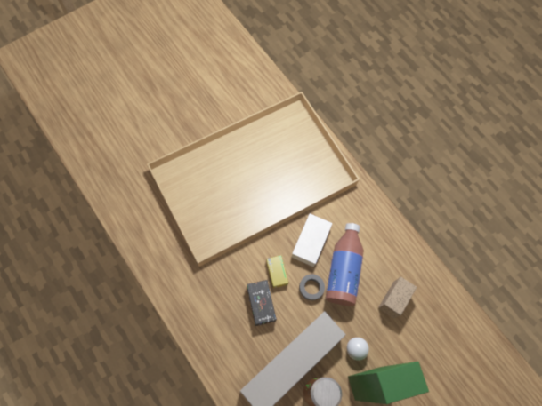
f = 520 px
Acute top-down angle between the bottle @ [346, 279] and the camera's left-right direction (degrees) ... 78
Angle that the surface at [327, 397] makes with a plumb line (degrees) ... 90
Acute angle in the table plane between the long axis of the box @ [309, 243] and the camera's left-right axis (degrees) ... 66
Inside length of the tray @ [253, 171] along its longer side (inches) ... 15
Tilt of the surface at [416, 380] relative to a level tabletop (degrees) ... 0
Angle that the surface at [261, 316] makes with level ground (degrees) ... 0
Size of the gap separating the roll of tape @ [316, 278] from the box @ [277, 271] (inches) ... 1
